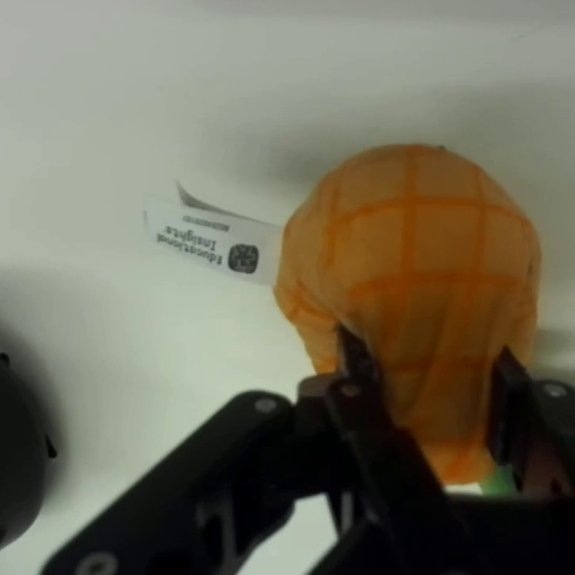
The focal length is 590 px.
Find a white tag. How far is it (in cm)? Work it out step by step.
Pixel: (217, 238)
Opposite edges: (201, 264), (224, 211)
Apparent size = sqrt((224 - 201)**2 + (264 - 211)**2) = 58 px
Physical size ~ 2.6 cm
Depth = focal length * physical size / apparent size = 590 * 2.6 / 58 = 26.4 cm
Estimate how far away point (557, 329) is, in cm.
21.1
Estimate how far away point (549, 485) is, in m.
0.103
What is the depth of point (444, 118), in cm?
21.1
